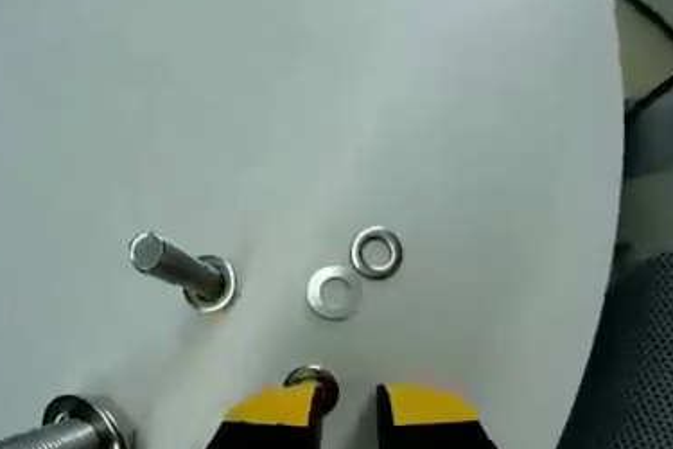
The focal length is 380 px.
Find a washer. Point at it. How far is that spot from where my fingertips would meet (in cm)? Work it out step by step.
Where the fingertips would meet: pixel (334, 366), depth ≈ 12.4 cm
Washer: pixel (374, 236), depth ≈ 14.4 cm
Forward = object depth - fingertip depth = 14.4 - 12.4 = 2.0 cm
Right of the fingertips ≈ 1.5 cm
Down from the fingertips ≈ -4.4 cm
Straight-line distance = √(forward² + right² + down²) = √(2.0² + 1.5² + (-4.4)²) = 5.1 cm
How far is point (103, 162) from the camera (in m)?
0.143
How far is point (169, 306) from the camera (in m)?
0.130
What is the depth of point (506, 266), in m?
0.146
